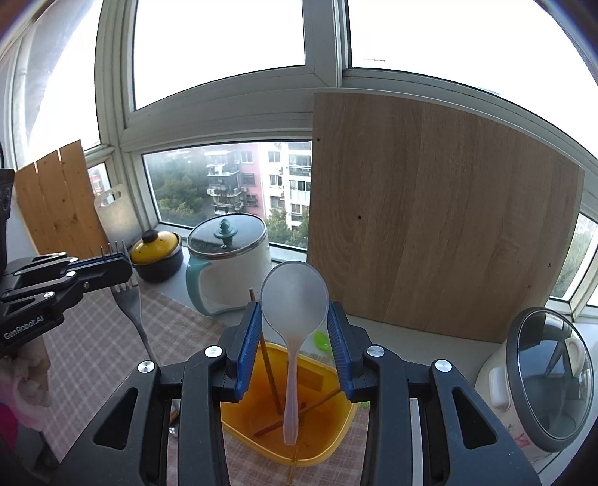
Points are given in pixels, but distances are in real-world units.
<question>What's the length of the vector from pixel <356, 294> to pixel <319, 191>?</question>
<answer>Approx. 206 millimetres</answer>
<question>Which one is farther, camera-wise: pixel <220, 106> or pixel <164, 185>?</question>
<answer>Pixel <164, 185></answer>
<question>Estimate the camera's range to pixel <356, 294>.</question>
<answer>Approx. 428 millimetres</answer>
